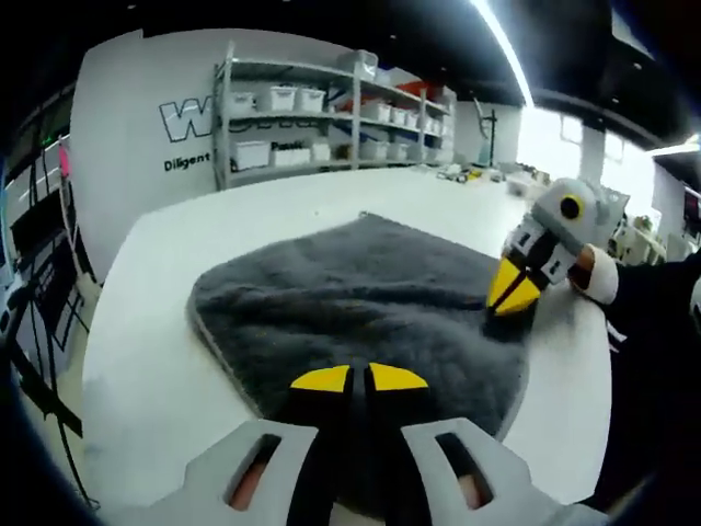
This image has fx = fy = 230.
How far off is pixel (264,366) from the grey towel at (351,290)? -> Measured point to point, the grey towel at (351,290) and pixel (264,366) are 10.9 centimetres apart.
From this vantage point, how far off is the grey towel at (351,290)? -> The depth of the grey towel at (351,290) is 22.4 centimetres.
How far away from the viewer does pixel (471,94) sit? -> Pixel (471,94) is at a depth of 416.1 centimetres.
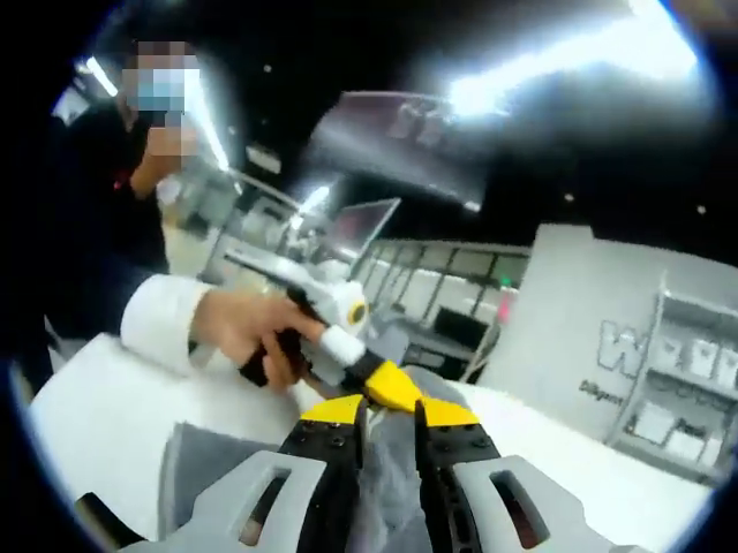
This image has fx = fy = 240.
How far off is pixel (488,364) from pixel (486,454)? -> Measured point to point, pixel (486,454) and pixel (488,364) are 274.1 centimetres apart.
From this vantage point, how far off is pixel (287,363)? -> The depth of pixel (287,363) is 22.4 centimetres.
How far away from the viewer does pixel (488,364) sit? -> Pixel (488,364) is at a depth of 242.5 centimetres.
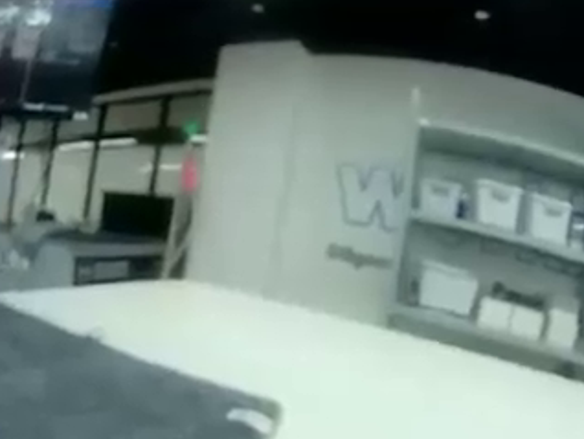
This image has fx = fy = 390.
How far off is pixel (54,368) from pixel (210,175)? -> Measured point to point, pixel (210,175) and pixel (54,368) are 281.2 centimetres apart.
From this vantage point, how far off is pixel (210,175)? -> The depth of pixel (210,175) is 314.7 centimetres.
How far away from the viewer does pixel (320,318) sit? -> Pixel (320,318) is at a depth of 111.0 centimetres.
